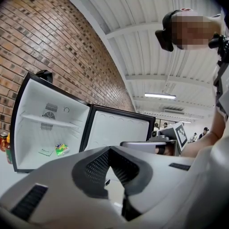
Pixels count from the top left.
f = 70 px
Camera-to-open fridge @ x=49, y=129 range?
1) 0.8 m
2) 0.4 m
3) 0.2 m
2
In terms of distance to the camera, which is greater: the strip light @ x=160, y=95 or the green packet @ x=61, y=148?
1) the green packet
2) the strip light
2
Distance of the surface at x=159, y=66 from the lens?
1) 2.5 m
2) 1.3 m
2
